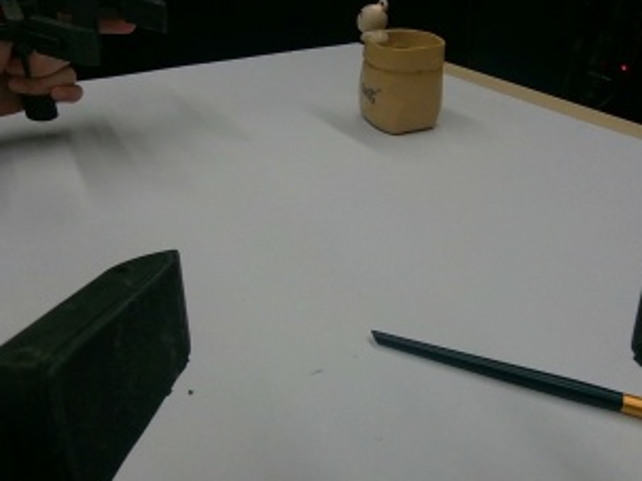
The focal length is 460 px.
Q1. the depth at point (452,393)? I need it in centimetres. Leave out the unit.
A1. 18.9

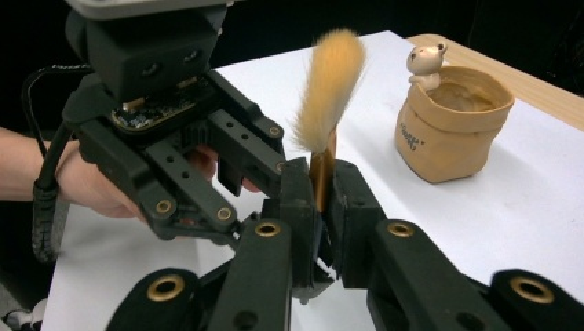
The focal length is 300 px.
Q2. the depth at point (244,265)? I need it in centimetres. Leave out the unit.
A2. 5.9

